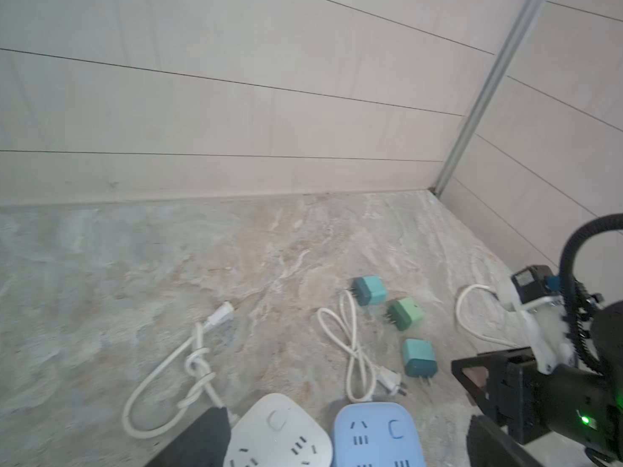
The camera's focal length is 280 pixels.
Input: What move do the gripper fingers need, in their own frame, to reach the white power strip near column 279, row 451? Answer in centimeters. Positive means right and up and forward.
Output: (-6.5, -19.4, +10.8)
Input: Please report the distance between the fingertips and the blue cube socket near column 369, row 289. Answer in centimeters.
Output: 37.1
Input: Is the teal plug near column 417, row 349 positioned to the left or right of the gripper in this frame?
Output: right
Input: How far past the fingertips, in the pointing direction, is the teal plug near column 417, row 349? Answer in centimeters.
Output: 24.9
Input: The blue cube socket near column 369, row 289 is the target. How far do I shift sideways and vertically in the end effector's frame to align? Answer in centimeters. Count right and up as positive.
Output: (+3.8, -16.2)
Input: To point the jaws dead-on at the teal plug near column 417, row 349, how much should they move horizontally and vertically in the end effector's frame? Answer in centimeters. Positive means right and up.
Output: (+10.4, -20.6)
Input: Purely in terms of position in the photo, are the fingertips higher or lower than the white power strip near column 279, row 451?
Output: higher
